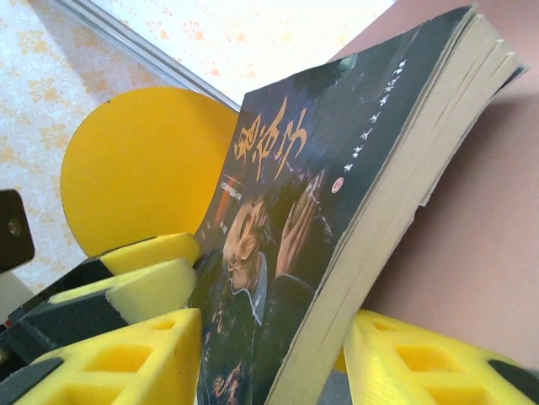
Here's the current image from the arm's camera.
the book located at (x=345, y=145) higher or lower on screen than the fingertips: higher
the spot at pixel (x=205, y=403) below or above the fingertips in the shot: below
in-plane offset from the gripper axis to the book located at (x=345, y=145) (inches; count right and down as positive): [+0.8, -1.8]
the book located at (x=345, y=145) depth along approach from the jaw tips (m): 0.024
